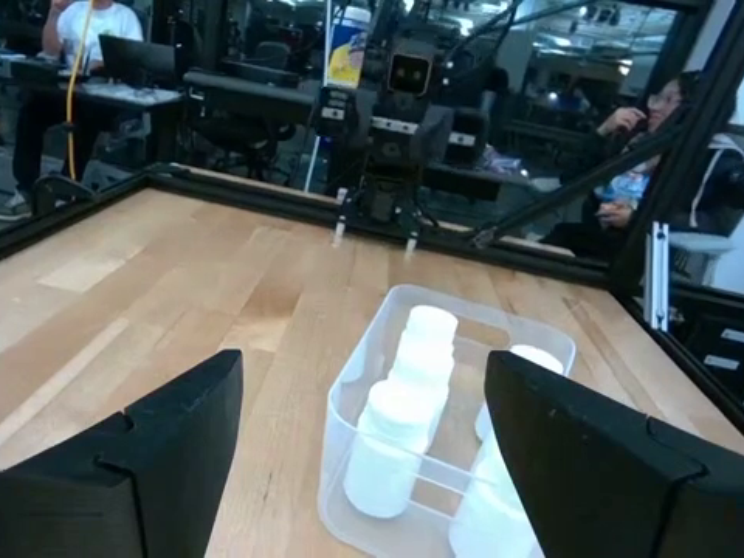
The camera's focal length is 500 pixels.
Q: More than 2.8 inches wide: is that true of the white bottle at x=392, y=423?
A: No B: Yes
A: A: No
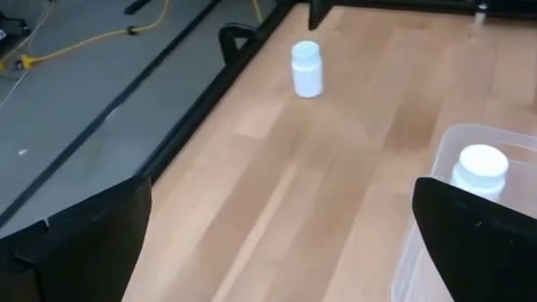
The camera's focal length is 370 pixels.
Q: More than 4 inches wide: is that true of the bottle at x=306, y=49?
A: No B: Yes
A: A: No
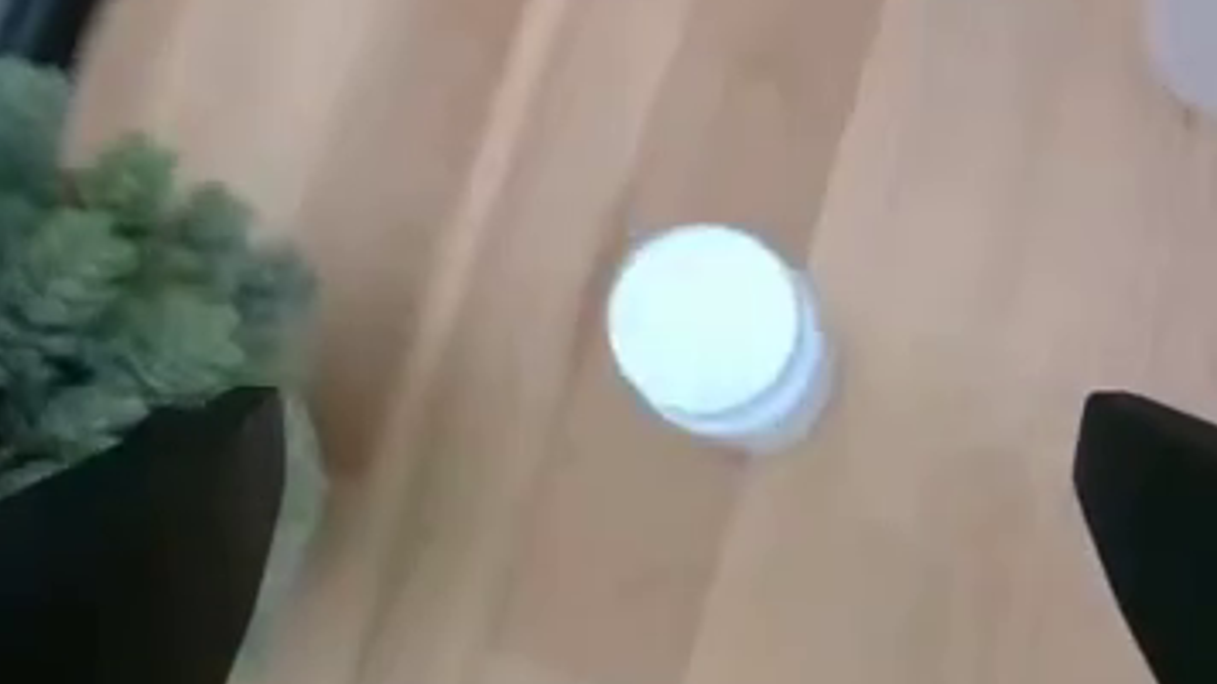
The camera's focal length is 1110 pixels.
Q: More than 0.64 inches wide: is that true of the round cap at x=705, y=299?
A: No B: Yes
A: B: Yes
